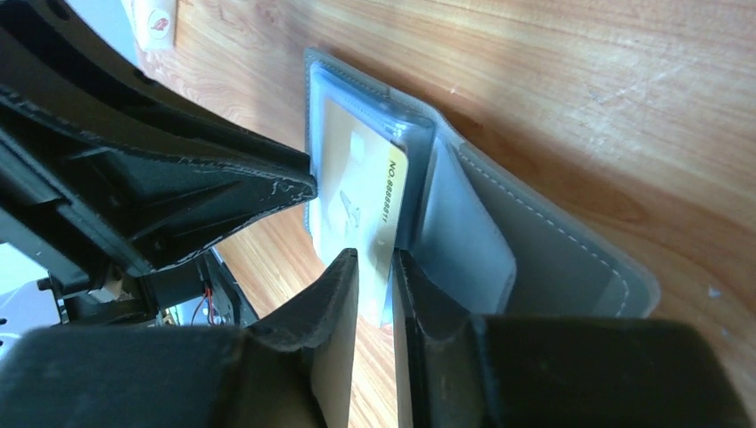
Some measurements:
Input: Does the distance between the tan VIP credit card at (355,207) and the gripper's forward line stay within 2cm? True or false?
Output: true
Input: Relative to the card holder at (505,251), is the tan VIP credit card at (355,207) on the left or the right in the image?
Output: left
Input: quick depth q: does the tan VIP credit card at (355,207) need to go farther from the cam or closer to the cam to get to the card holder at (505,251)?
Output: closer
